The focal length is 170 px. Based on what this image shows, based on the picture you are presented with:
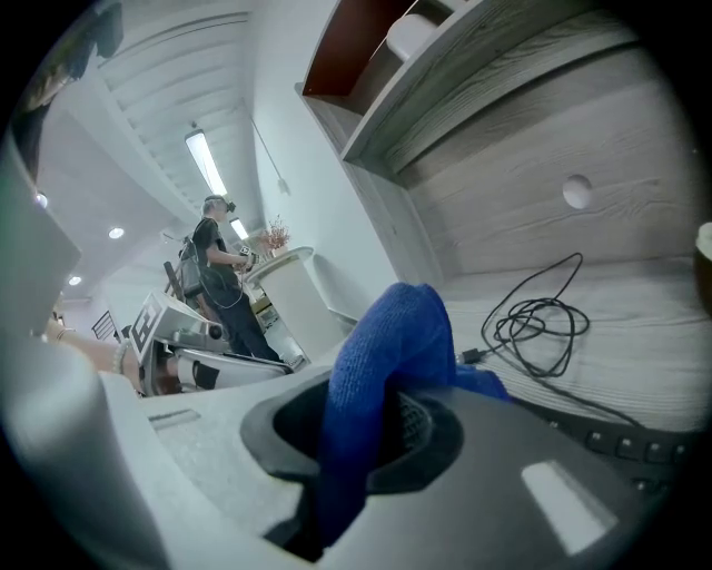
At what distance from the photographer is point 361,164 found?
30.7 cm

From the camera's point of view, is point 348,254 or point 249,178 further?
point 249,178

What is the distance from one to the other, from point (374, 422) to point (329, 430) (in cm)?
2.2

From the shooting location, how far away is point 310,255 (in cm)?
146.2

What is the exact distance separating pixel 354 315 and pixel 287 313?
531 millimetres

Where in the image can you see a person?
(217, 278)

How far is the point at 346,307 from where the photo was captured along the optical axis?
1375mm

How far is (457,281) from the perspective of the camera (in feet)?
1.13

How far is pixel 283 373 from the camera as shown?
11.7cm

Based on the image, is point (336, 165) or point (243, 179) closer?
point (336, 165)

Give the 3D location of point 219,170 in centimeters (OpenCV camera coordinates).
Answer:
(-199.9, -165.3, 175.3)

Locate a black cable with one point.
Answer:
(540, 324)

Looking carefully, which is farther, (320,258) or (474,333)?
(320,258)

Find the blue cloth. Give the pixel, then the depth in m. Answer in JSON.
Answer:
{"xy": [383, 357], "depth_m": 0.078}

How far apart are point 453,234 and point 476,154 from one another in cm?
16.7

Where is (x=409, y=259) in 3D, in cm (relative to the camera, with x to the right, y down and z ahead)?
(11.4, -5.2, 34.9)

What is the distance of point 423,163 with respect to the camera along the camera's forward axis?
0.961ft

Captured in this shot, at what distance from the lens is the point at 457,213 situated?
0.30 metres

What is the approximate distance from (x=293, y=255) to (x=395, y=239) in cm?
71.9

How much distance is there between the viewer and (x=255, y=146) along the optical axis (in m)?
1.34
